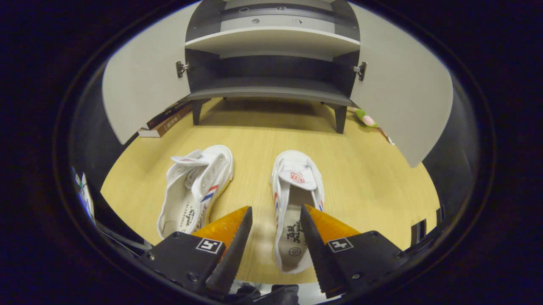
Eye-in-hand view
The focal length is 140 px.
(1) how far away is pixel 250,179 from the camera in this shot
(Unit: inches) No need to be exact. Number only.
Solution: 10
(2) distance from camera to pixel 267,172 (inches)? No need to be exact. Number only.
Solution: 11
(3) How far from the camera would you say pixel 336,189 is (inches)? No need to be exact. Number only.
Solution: 9
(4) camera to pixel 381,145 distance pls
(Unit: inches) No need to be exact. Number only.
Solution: 14
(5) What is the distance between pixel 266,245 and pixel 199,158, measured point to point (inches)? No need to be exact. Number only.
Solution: 8
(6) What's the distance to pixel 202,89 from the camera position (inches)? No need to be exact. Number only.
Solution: 13
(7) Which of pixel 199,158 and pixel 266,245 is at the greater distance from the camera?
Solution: pixel 199,158
